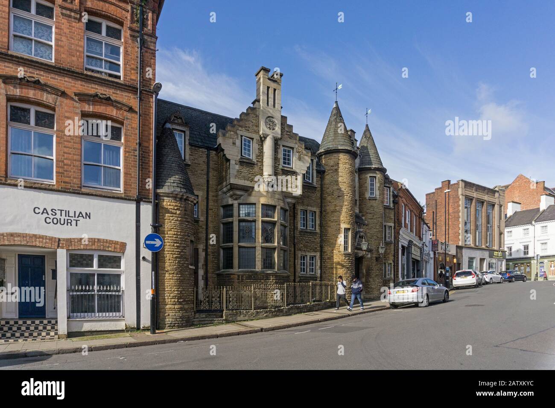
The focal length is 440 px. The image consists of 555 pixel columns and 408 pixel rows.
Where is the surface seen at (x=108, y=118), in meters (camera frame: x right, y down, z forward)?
(-5.98, -3.01, 15.70)

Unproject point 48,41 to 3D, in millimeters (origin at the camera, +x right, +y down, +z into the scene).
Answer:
(-7604, -5403, 14781)

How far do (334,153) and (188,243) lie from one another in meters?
12.1

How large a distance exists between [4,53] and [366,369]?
545 inches

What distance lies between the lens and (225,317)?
17.2 m

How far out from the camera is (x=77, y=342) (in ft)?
42.2

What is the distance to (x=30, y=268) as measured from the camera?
1475 centimetres

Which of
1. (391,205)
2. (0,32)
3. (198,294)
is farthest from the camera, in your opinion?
(391,205)

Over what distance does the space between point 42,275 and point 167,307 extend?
429cm

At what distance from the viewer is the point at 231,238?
21.1 m

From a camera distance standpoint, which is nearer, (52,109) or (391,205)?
(52,109)

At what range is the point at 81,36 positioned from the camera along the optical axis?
15.3m

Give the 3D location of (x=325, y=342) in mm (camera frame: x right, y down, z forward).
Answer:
(1309, 3732, 12008)

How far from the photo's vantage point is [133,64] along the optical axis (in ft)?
53.6

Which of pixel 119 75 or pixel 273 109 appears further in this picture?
pixel 273 109

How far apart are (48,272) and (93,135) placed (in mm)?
4906

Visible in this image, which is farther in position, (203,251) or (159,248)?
(203,251)

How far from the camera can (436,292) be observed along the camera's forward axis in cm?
2295

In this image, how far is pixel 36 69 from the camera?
14.3m

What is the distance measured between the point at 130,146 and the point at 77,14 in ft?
15.7

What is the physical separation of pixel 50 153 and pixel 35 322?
545cm

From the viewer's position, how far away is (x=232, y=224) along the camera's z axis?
2105 centimetres

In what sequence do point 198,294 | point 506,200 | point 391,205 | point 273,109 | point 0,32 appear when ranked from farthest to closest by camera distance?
point 506,200 > point 391,205 > point 273,109 > point 198,294 > point 0,32
